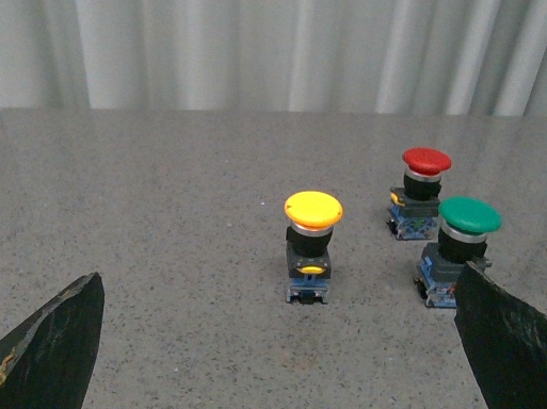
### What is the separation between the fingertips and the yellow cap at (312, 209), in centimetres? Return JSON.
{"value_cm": 18.9}

